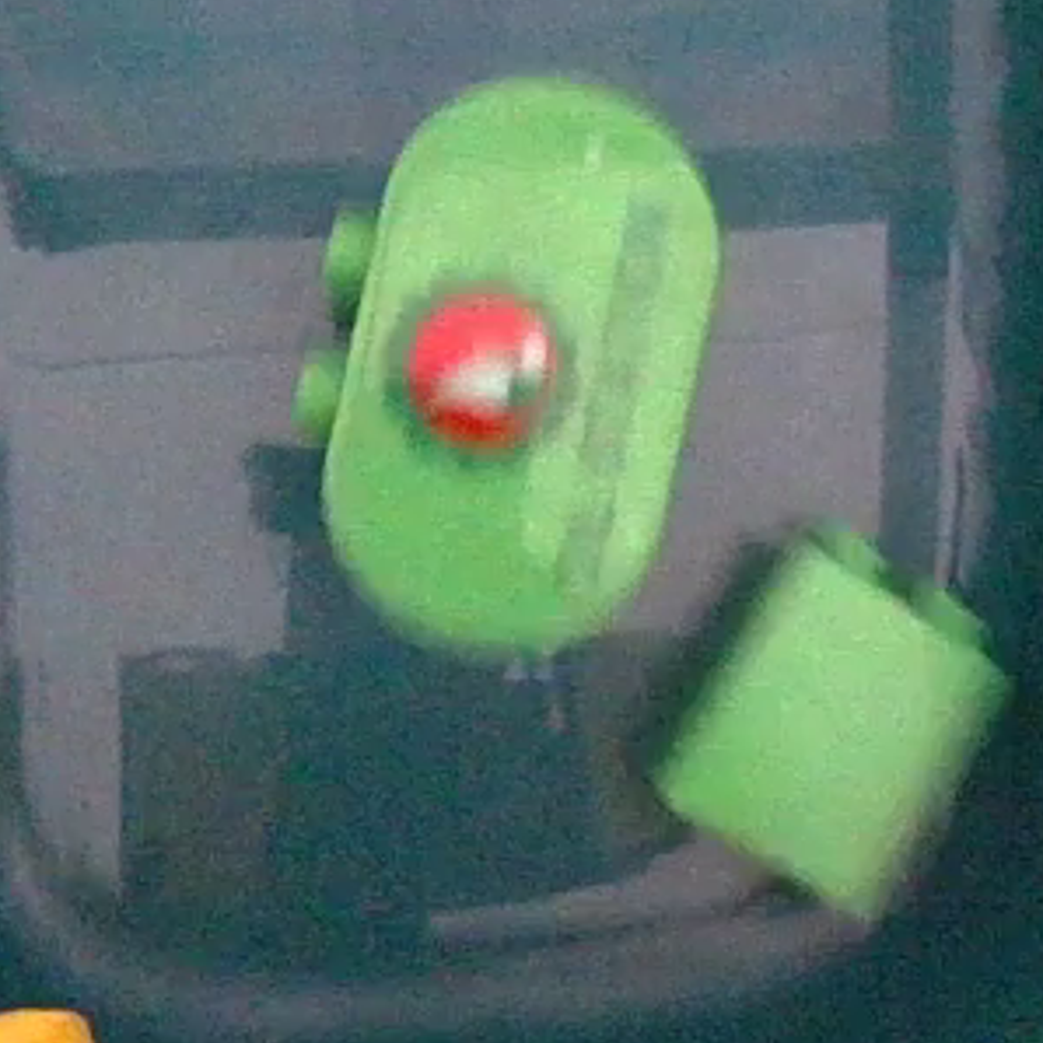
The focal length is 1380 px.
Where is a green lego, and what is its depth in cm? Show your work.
Position in the image: (834, 726)
Endpoints: (756, 856), (916, 589)
Size in pixels = √((916 − 756)² + (856 − 589)²) = 311 px
True size ≈ 4.2 cm
Depth = focal length × true size / size in pixels = 1380 × 4.2 / 311 = 18.6 cm
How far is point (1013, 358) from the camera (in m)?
0.195
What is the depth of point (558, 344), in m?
0.153
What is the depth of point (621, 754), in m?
0.190
